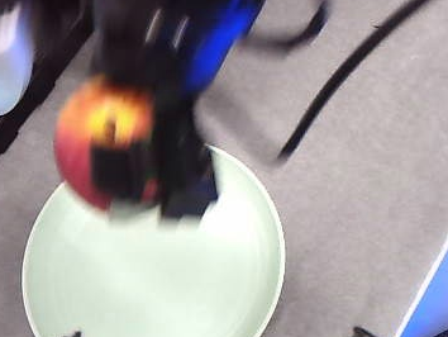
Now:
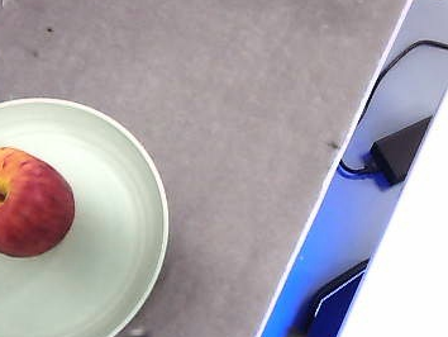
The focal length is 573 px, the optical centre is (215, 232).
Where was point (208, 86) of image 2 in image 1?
[331, 131]
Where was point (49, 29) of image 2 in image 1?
hidden
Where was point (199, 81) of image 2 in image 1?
[323, 126]
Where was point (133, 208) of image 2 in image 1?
[250, 247]
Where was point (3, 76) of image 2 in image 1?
hidden
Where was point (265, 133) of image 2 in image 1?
[388, 180]
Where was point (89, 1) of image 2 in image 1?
hidden
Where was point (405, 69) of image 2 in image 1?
out of view
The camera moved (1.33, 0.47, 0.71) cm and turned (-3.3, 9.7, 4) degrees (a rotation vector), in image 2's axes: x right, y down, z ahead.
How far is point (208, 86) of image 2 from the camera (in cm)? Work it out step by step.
Match in image 1: (331, 131)
Lens distortion: small
With the camera's turn undone = (331, 131) rotated by (3.3, -9.7, -4) degrees = (225, 94)
Parallax in x = 225 - 208 = 17 px
Pixels from centre = 225 - 215 = 10 px
Depth = (focal length * move right - pixels from centre * move ahead) / parallax = (573 * 1.33 - 10 * 0.71) / 17 = (762.09 - 7.1) / 17 = 754.99 / 17 = 44.4 cm
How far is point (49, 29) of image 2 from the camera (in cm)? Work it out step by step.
Match in image 1: hidden, so can't triangulate
Estimated depth ≈ 46.5 cm
